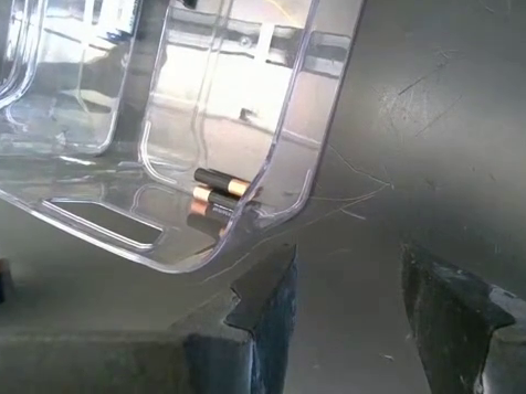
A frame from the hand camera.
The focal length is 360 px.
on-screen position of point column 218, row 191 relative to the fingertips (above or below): above
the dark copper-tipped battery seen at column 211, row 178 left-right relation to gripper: left
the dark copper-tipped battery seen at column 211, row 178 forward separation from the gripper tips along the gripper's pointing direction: 0.15 m
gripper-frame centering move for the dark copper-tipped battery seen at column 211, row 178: 0.08 m to the left, 0.02 m down
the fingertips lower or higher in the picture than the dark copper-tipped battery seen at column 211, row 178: lower
